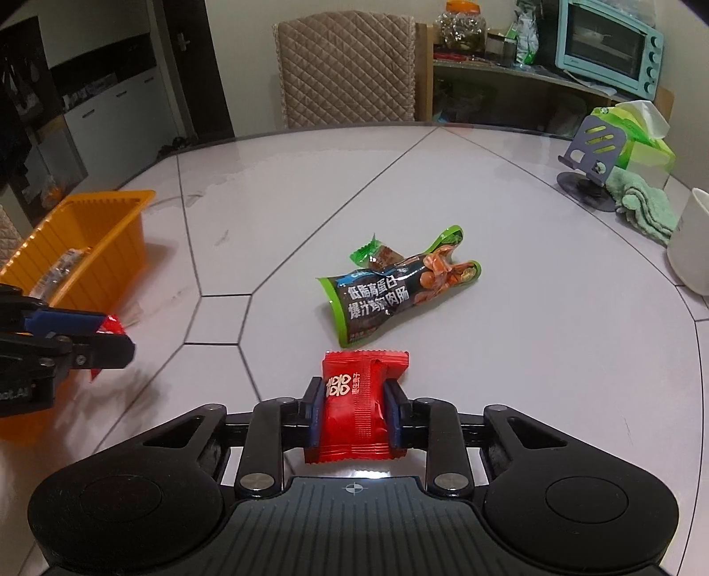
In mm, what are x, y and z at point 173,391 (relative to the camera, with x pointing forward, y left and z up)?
(192, 121, -57)

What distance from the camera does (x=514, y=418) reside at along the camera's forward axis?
0.08 metres

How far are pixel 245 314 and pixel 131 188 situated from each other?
39.0 centimetres

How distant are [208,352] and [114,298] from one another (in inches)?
5.00

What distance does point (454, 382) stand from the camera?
0.608ft

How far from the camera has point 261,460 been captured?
0.07m

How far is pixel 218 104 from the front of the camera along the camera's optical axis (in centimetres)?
238.7

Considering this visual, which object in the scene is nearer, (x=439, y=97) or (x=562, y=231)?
(x=562, y=231)

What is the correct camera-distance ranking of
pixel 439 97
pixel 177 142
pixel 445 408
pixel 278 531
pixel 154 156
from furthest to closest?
pixel 177 142 > pixel 154 156 > pixel 439 97 > pixel 445 408 > pixel 278 531

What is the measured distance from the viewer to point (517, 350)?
0.19 meters

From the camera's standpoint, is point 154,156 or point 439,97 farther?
point 154,156

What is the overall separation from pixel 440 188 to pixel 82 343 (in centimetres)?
33.0

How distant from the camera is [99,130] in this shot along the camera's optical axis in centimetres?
152.8

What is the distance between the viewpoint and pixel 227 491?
55 mm

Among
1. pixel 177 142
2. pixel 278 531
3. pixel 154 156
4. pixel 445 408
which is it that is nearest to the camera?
pixel 278 531

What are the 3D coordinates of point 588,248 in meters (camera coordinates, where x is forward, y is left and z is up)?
(0.252, -0.220, 0.054)

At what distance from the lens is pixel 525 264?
243mm

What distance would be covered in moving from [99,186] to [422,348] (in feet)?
8.16

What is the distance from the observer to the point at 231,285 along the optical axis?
0.25 meters

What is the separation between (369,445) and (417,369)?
0.263ft

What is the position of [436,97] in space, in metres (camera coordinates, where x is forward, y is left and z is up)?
(0.976, -0.287, 0.736)

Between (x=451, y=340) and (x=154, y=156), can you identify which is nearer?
(x=451, y=340)

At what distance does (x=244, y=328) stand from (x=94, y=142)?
95.07 inches
